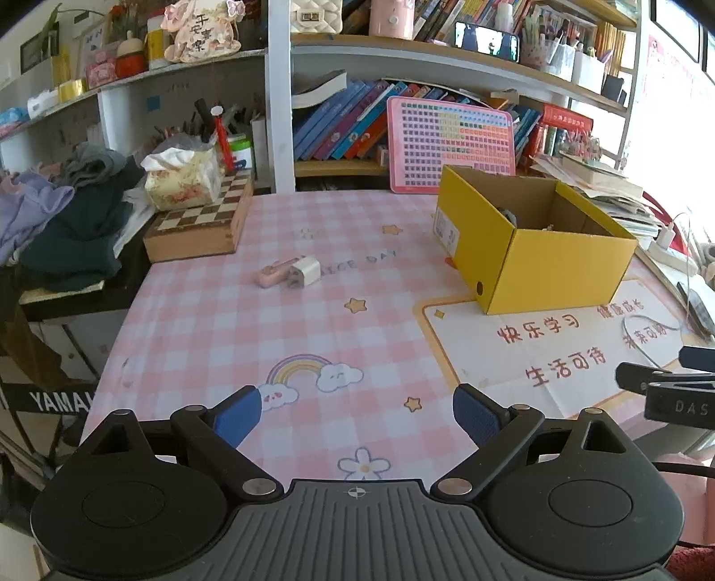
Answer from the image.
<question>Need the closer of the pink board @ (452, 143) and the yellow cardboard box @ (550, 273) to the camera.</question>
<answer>the yellow cardboard box</answer>
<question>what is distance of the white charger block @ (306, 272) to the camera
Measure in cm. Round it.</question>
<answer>approx. 40 centimeters</answer>
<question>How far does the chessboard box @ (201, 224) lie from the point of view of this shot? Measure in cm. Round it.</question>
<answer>approx. 44 centimeters</answer>
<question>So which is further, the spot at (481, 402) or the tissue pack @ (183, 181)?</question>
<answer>the tissue pack @ (183, 181)</answer>
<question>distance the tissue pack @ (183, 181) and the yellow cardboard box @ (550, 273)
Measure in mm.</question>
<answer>approx. 530 millimeters</answer>
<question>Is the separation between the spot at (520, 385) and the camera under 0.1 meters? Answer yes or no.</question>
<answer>no</answer>
